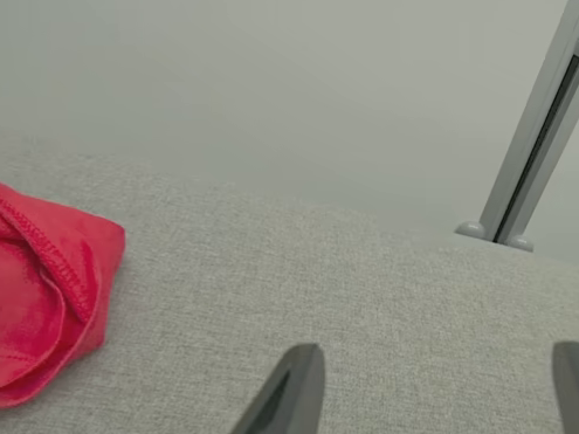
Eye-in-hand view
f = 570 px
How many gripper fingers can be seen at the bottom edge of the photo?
There are two gripper fingers.

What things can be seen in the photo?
Folded cloth, grey textured surface, plain wall or panel, metal post, gripper fingers

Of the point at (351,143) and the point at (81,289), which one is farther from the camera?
The point at (351,143).

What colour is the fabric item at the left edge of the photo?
The fabric item is red.

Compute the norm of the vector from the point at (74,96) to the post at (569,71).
55.5 cm.

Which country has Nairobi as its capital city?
Nairobi is the capital of Kenya.

